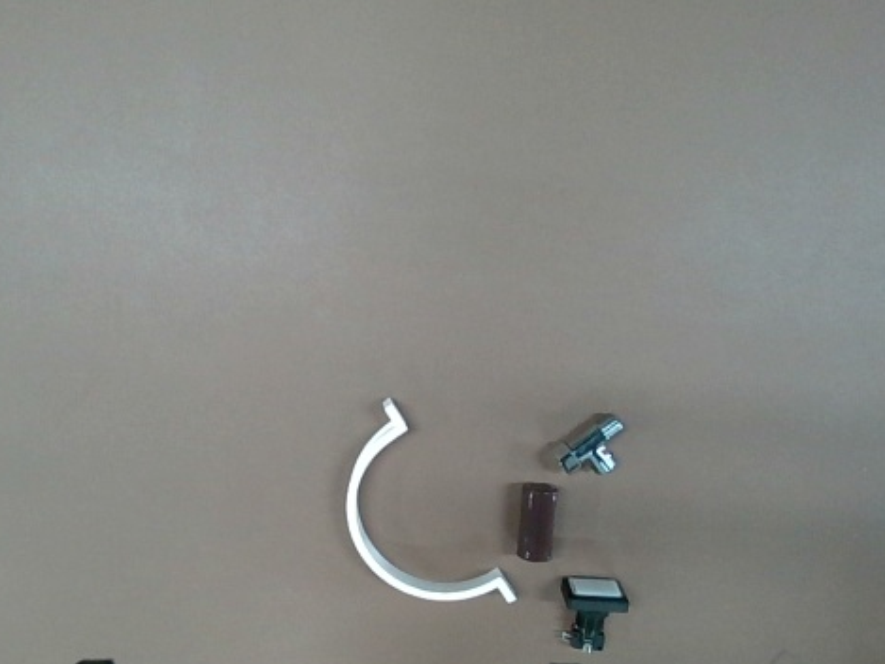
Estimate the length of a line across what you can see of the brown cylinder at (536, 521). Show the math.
Real size ~ 6.5 cm
Edges: (533, 561), (540, 484)
Apparent size = sqrt((540 - 533)**2 + (561 - 484)**2) = 77 px
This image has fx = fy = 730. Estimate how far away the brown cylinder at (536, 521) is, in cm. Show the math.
Depth = focal length * real size / apparent size = 730 * 6.5 / 77 = 61.6 cm
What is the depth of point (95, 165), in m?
0.586
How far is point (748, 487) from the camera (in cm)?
61.1
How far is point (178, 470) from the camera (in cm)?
63.0
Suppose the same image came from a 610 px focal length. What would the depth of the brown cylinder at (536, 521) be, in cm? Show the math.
Depth = focal length * real size / apparent size = 610 * 6.5 / 77 = 51.5 cm
